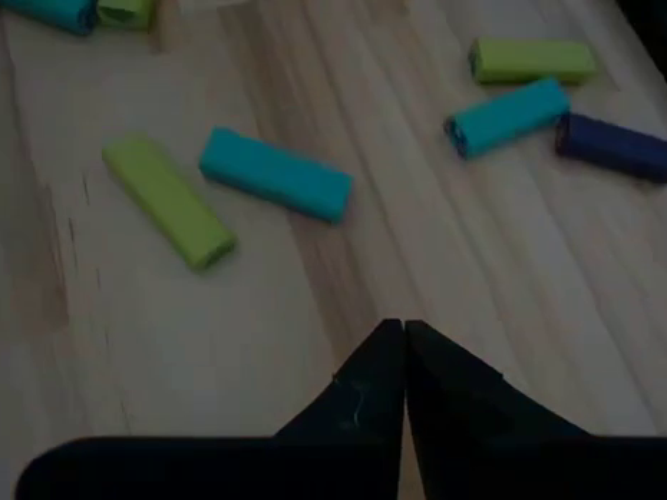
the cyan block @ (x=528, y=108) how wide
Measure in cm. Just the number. 2.5
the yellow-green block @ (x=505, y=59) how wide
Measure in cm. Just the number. 2.5
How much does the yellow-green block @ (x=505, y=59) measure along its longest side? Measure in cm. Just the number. 8.1
